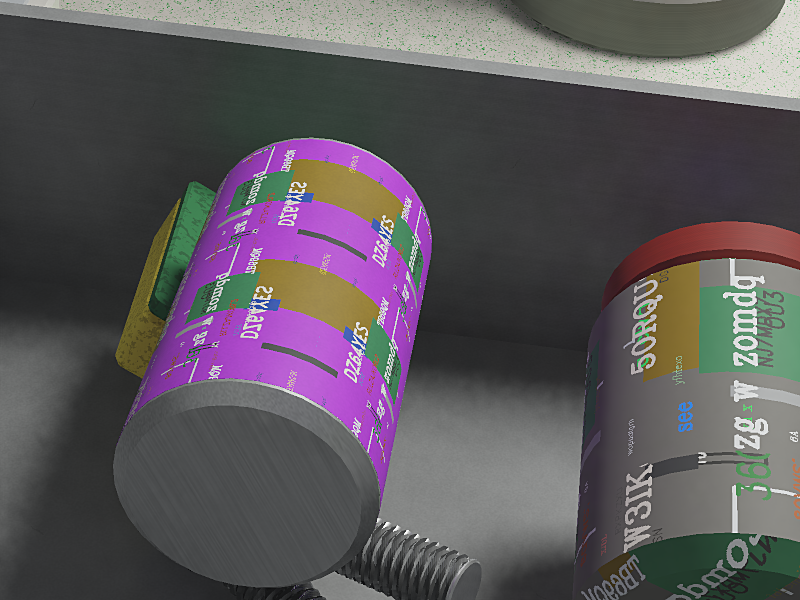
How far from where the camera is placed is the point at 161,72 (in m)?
0.589

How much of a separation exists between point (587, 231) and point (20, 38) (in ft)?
0.654

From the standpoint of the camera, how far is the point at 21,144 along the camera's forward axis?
2.025 ft

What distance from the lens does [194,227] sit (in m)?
0.568

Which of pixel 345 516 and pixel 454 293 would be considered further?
pixel 454 293

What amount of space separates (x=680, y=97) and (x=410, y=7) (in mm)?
263

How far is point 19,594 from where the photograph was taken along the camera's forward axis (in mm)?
558

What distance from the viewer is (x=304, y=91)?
58.8 centimetres

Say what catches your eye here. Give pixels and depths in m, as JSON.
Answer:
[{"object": "can", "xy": [280, 369], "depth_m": 0.426}]

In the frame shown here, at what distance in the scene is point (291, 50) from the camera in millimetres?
578

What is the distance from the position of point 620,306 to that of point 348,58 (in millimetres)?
131

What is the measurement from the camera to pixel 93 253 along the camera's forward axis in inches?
25.50

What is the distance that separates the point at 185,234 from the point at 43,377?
9.9 cm

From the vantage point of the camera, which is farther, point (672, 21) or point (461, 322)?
point (672, 21)

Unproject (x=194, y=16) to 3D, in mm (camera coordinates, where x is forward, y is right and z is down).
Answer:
(796, -91, -125)

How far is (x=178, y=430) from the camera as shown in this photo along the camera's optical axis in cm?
42.6

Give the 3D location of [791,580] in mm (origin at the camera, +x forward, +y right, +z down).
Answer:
(437, 95, 68)

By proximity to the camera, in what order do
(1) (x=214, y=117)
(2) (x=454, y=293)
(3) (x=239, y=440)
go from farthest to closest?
(2) (x=454, y=293) → (1) (x=214, y=117) → (3) (x=239, y=440)
